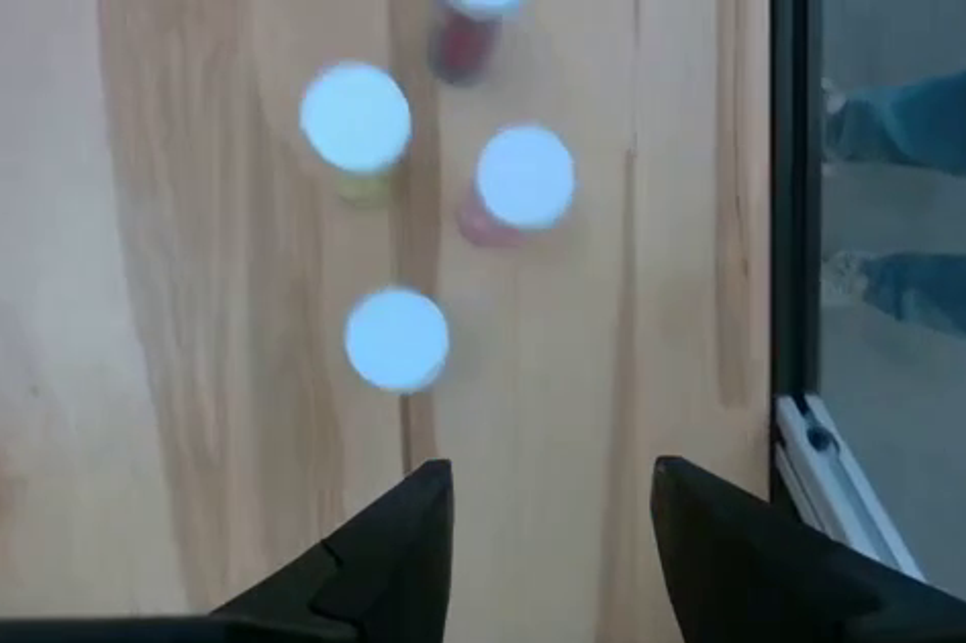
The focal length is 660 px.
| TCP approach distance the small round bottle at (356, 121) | 7.6cm |
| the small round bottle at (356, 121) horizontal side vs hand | left |
